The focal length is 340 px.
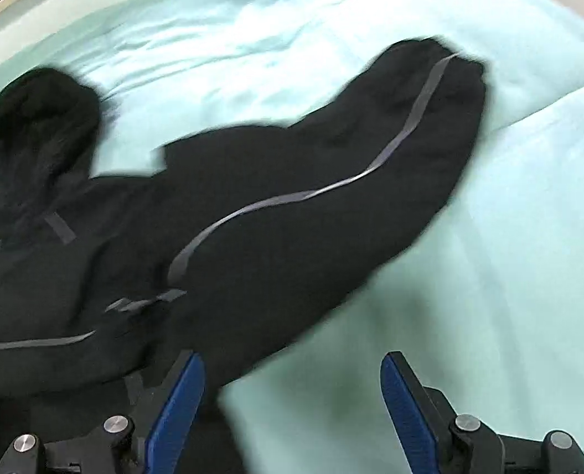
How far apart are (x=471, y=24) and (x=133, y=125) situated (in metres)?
0.482

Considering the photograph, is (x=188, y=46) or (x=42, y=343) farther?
(x=188, y=46)

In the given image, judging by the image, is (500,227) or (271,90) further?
(271,90)

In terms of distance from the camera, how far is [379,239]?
25.8 centimetres

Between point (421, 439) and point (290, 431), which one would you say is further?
point (290, 431)

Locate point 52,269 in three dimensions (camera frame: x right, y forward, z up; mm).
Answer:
(-282, 328, -31)

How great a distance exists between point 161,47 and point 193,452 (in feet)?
2.111

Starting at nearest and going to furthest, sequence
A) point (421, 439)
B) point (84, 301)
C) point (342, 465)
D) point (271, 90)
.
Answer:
point (421, 439)
point (342, 465)
point (84, 301)
point (271, 90)

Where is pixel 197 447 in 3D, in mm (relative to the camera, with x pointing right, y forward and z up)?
(-77, 227, -166)

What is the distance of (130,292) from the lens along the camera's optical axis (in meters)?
0.307

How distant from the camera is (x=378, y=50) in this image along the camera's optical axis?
1.282 ft

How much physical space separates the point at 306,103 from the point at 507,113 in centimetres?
24.2

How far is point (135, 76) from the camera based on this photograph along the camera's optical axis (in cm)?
51.0

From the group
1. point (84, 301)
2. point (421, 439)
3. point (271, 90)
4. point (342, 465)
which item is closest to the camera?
point (421, 439)

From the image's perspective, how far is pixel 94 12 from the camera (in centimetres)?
59.2

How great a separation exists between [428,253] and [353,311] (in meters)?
0.089

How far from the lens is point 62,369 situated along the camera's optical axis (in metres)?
0.266

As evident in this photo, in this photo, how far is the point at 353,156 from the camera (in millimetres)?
313

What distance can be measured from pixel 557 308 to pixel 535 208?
9.4cm

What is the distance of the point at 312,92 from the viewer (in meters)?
0.419

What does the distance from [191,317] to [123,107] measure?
39.3 cm

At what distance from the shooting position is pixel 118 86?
0.503 meters

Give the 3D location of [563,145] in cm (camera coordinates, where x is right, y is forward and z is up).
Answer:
(27.0, 25.3, 10.0)
